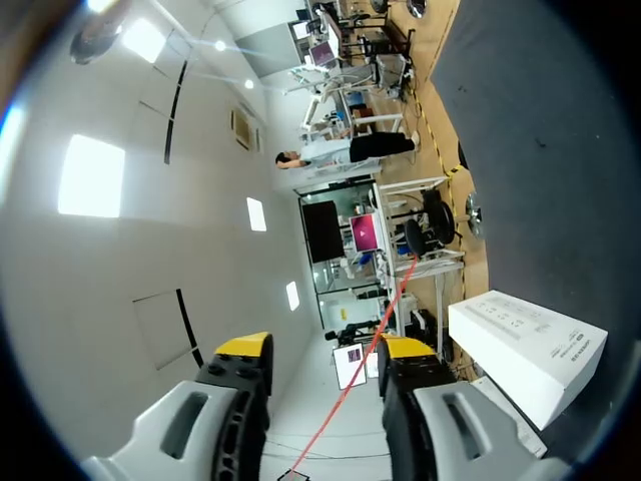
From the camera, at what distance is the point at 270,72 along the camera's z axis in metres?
4.159

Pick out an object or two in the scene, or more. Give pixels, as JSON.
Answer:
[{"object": "thin red strap", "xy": [380, 331]}]

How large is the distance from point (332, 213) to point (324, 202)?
0.469ft

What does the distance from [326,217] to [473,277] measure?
1575 millimetres

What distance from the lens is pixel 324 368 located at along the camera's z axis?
397.8 cm

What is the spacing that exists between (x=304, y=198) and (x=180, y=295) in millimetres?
4880

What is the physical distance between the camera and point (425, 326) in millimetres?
2652

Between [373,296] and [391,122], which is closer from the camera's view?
[391,122]

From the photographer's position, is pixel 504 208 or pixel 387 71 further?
pixel 387 71

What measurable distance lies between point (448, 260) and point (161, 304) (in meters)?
2.688

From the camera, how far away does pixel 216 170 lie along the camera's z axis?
8.318ft

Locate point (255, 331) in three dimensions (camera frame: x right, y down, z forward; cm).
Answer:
(-105.5, 130.1, 288.0)

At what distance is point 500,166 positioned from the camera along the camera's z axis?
23.1cm

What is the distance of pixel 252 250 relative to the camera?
334.5cm

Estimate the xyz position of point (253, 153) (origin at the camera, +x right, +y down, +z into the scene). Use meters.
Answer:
(-1.456, -1.841, 3.826)

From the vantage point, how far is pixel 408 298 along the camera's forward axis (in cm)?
381.0

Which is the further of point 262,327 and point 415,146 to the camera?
point 262,327

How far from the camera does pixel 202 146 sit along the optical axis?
2.204 metres
